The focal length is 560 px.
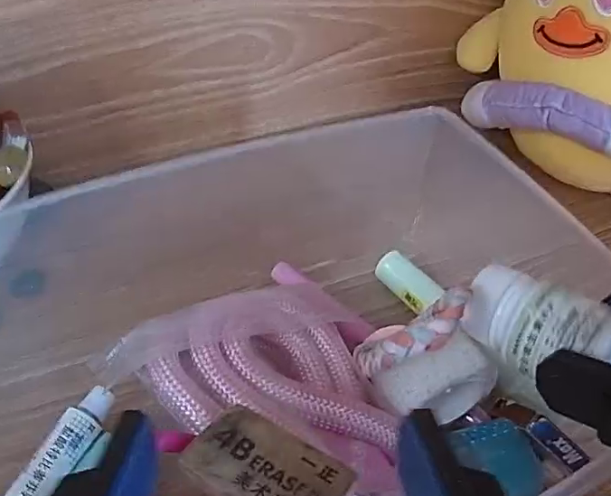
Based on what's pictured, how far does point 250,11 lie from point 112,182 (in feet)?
0.54

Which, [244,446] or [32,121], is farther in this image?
[32,121]

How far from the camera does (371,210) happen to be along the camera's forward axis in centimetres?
25.6

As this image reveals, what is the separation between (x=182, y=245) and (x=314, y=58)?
0.17 m

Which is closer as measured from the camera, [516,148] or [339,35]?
[339,35]

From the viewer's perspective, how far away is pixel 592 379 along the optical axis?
121 mm

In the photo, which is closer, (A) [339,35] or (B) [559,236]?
(B) [559,236]

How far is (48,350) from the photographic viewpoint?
21.8cm

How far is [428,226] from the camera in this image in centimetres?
26.7

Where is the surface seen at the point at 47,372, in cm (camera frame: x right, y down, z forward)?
(-10.8, 5.1, 21.1)

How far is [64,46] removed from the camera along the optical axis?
0.868ft

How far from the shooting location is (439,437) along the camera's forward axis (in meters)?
0.10

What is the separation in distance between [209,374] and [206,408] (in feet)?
0.05

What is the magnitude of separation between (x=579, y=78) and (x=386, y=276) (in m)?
0.15

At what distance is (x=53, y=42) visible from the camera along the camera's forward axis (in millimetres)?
260

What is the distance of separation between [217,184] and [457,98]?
262mm

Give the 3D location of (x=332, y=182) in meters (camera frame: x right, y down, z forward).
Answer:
(0.011, -0.028, 0.234)

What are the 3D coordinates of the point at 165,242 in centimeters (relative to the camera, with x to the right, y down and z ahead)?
(-5.5, -0.2, 21.6)

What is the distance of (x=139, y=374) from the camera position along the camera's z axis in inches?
6.54

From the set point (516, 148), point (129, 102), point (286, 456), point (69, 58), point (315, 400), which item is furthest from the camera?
point (516, 148)

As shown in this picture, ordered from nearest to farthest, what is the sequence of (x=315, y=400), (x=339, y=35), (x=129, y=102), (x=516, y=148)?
(x=315, y=400), (x=129, y=102), (x=339, y=35), (x=516, y=148)

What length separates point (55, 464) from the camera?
163 millimetres

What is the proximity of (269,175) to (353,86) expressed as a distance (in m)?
0.17
